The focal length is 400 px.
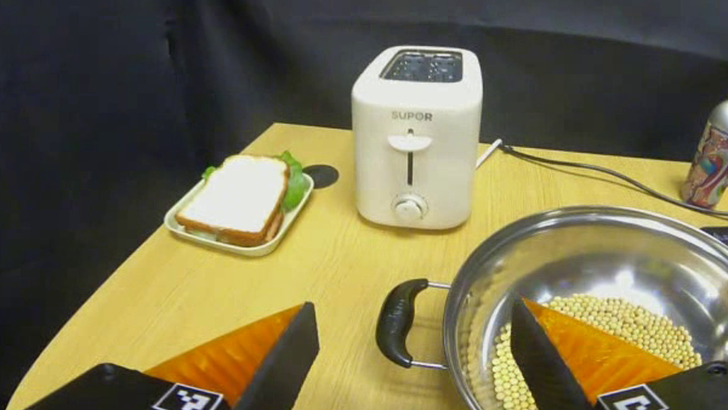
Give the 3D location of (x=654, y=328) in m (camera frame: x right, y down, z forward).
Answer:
(0.242, 0.136, 0.253)

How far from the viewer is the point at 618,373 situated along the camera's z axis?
0.09 metres

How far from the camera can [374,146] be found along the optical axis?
1.118ft

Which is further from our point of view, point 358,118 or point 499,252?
point 358,118

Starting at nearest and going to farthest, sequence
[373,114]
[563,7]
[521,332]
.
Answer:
[521,332] < [373,114] < [563,7]

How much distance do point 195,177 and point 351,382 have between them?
600 mm

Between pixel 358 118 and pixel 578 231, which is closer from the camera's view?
pixel 578 231

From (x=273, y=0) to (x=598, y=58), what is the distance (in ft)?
1.86

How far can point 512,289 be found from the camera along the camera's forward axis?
11.49 inches

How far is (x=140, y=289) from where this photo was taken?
1.076ft

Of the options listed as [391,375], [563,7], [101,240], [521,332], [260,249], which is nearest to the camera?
[521,332]

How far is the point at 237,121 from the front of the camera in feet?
2.31

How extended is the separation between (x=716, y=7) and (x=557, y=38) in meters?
0.35

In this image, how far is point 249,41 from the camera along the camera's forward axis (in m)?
0.60

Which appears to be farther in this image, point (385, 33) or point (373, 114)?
point (385, 33)

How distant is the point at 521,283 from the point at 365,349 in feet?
0.45

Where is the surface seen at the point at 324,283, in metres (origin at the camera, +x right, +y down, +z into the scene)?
(-0.037, 0.081, 0.345)

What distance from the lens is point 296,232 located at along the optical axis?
0.40 m

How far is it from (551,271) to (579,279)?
1.23 inches

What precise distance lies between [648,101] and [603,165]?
226 millimetres

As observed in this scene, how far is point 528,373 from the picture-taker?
0.408 feet

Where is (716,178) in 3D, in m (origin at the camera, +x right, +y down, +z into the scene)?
(0.427, -0.016, 0.330)

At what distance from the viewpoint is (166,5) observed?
0.55 metres
